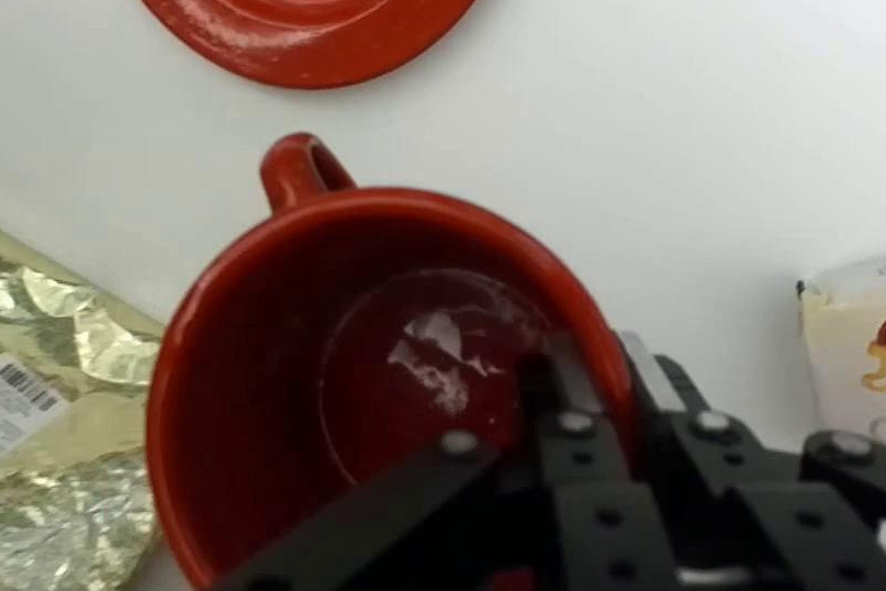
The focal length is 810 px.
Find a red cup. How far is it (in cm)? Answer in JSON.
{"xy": [366, 311], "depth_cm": 21.6}
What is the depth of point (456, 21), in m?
0.429
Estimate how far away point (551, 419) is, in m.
0.132
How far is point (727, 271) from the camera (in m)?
0.463
